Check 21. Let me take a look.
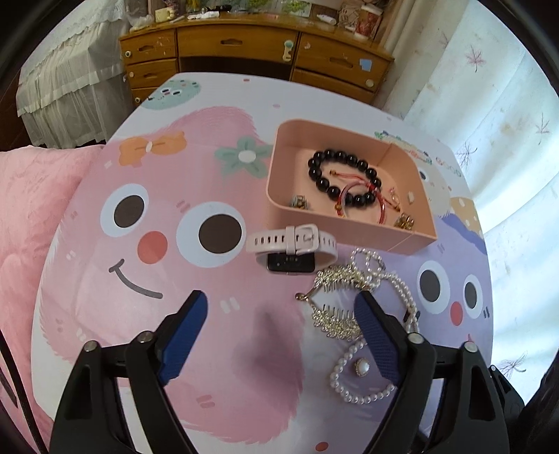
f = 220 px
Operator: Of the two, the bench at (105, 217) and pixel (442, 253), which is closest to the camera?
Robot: bench at (105, 217)
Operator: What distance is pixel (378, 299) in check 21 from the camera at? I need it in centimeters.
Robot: 19.3
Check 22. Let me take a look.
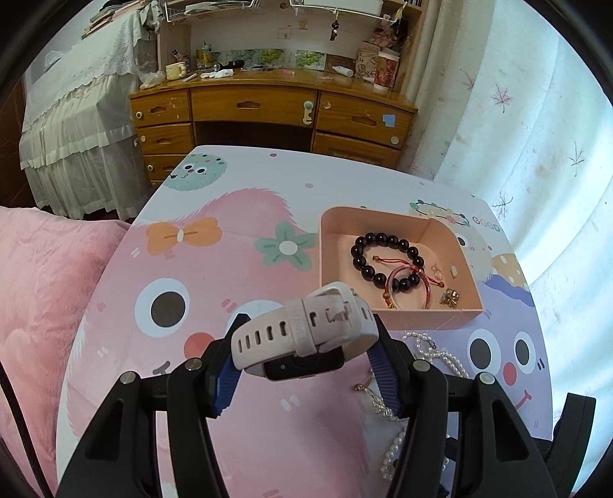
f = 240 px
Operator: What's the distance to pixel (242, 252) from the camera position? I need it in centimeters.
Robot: 26.5
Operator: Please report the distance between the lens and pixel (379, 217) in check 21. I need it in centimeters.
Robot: 23.2
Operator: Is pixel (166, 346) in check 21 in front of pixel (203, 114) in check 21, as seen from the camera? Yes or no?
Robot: Yes.
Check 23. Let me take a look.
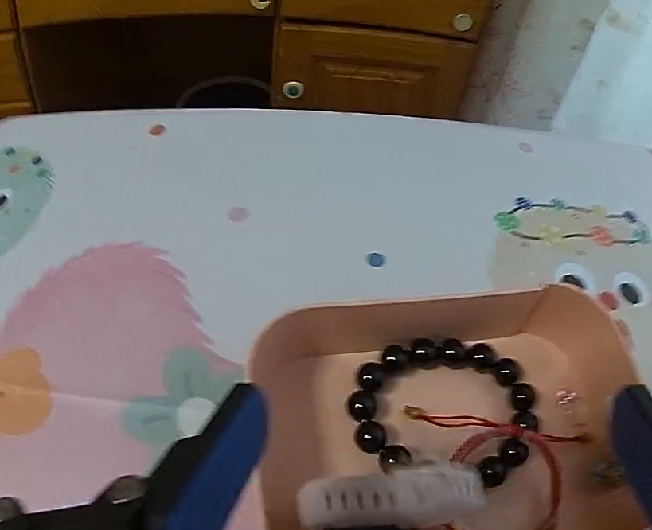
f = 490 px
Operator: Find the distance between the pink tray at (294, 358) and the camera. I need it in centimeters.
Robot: 23.8
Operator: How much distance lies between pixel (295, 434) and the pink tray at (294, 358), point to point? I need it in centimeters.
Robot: 3.8
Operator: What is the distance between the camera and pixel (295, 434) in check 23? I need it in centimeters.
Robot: 22.0
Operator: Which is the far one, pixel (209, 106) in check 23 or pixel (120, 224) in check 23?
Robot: pixel (209, 106) in check 23
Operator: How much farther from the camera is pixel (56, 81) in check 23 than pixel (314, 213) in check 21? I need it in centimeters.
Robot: 68.3
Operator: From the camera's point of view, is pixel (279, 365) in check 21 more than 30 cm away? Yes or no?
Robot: No.
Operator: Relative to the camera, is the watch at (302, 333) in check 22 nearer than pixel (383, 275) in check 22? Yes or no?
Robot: Yes.
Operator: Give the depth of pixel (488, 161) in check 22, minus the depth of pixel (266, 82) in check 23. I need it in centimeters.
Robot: -52.9
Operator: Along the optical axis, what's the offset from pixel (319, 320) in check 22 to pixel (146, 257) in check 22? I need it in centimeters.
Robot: 16.7
